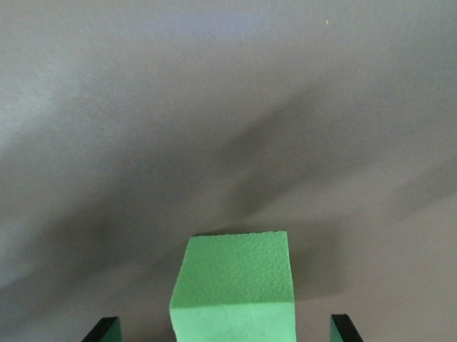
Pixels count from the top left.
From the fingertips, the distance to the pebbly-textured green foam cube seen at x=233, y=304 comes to 0.3in.
